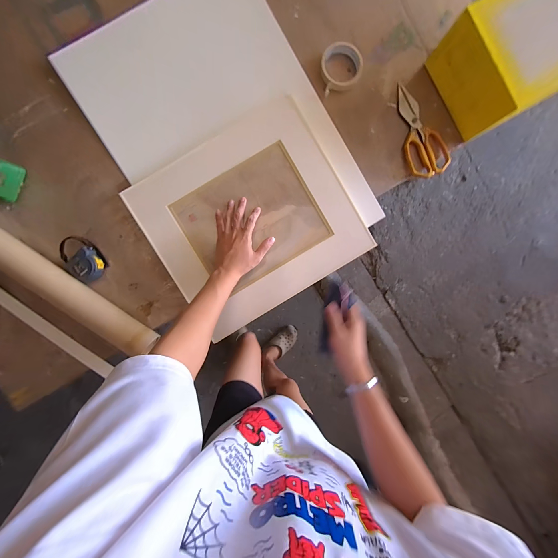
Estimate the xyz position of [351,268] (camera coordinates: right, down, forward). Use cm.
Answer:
(39.9, -5.6, 133.1)

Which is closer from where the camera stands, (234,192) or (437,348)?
(234,192)

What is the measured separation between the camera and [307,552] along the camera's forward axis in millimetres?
209

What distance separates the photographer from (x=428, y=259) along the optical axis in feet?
4.501

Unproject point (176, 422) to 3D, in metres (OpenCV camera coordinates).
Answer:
(-0.116, 0.162, 0.273)

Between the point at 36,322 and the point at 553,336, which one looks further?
the point at 553,336

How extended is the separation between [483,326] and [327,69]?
155.9cm

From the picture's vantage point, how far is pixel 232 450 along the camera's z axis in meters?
0.301

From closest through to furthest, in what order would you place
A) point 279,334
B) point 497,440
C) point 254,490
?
point 254,490 → point 279,334 → point 497,440

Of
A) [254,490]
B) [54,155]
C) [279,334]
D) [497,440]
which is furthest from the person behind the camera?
[497,440]

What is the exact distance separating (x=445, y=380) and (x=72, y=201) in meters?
1.820

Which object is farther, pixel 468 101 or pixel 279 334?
pixel 279 334

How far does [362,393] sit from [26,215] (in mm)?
783

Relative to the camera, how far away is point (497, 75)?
46.7cm

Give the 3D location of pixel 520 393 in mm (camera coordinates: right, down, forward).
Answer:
(1415, 671, 1417)

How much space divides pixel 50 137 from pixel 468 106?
35.98 inches

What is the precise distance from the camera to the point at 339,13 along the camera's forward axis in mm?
561

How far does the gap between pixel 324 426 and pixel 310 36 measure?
1166 millimetres

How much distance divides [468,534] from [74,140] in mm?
943

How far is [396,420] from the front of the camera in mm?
398

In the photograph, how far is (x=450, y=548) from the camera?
11.41 inches

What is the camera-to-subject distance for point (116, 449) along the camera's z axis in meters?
0.222

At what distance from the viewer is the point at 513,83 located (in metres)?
0.461
